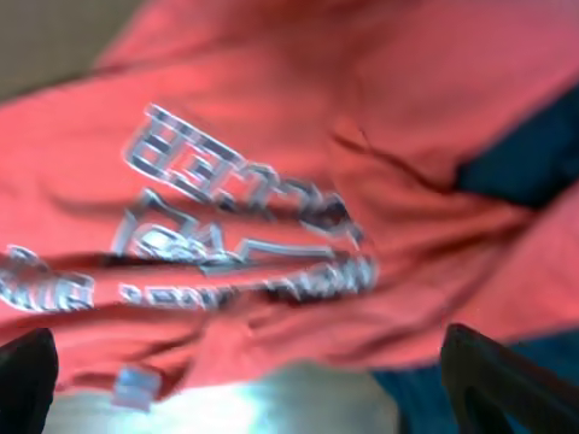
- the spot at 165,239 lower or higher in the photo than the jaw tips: Higher.
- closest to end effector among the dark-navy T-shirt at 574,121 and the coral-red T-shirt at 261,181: The coral-red T-shirt.
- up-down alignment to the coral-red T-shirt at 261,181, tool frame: 1.0 inches down.
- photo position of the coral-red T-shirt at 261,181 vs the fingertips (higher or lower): Higher.
